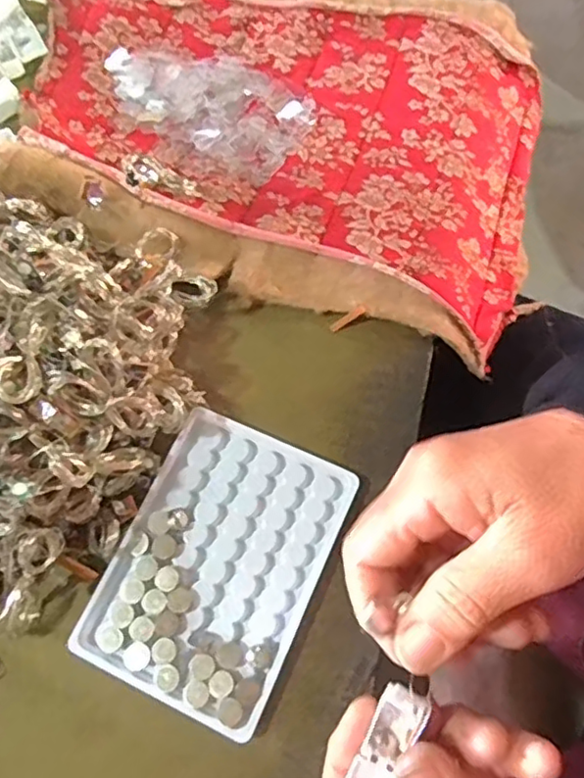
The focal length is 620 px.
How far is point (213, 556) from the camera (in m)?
0.294
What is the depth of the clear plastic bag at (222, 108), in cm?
39.4
